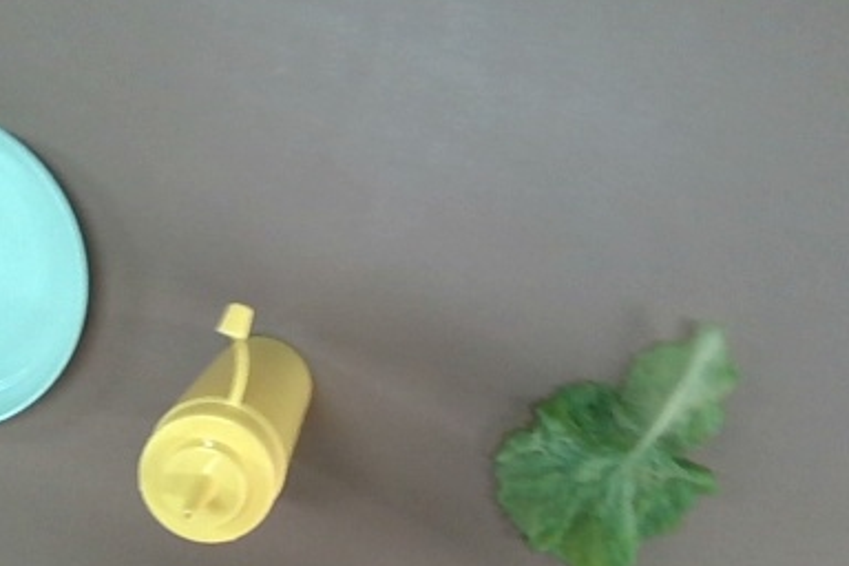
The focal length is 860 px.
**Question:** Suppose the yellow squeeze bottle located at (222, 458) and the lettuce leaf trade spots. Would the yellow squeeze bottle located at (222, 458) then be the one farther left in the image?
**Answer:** no

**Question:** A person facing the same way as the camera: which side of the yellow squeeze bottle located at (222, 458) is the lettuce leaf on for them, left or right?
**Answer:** right

